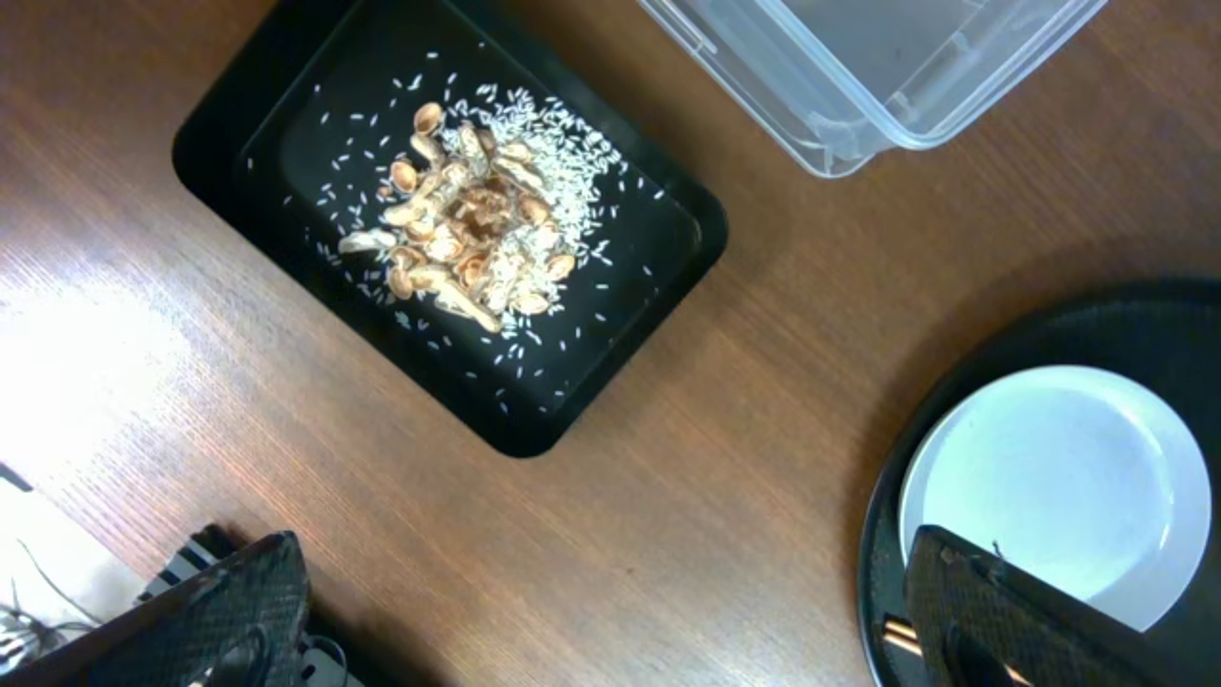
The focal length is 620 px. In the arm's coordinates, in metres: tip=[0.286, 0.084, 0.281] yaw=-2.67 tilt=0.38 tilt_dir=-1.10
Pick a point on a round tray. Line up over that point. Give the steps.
Round tray: at (1138, 331)
Where the gripper would land: (612, 365)
Gap right in the image ≈ 0.324 m
Gap up in the image ≈ 0.023 m
Image right, in the arm's axes = (cos(yaw), sin(yaw)) = (cos(-2.67), sin(-2.67)) = (-0.891, -0.454)
Image up, in the arm's axes = (-sin(yaw), cos(yaw)) = (0.454, -0.891)
Move = gap right × image right + gap up × image up = 0.324 × (-0.891, -0.454) + 0.023 × (0.454, -0.891) = (-0.278, -0.168) m
New position = tip + move = (0.286, 0.084) + (-0.278, -0.168) = (0.008, -0.084) m
Length of the move = √((-0.278)² + (-0.168)²) = 0.325 m
Lined up before moving (within 0.02 m)? 0.325 ≥ 0.02, so no
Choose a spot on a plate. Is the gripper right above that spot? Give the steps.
Plate: at (1057, 474)
Where the gripper would land: (612, 365)
Gap right in the image ≈ 0.280 m
Gap up in the image ≈ -0.067 m
Image right, in the arm's axes = (cos(yaw), sin(yaw)) = (cos(-2.67), sin(-2.67)) = (-0.891, -0.454)
Image up, in the arm's axes = (-sin(yaw), cos(yaw)) = (0.454, -0.891)
Move = gap right × image right + gap up × image up = 0.280 × (-0.891, -0.454) + (-0.067) × (0.454, -0.891) = (-0.280, -0.067) m
New position = tip + move = (0.286, 0.084) + (-0.280, -0.067) = (0.006, 0.017) m
Length of the move = √((-0.280)² + (-0.067)²) = 0.288 m
Lined up (within 0.02 m)? 0.288 ≥ 0.02, so no
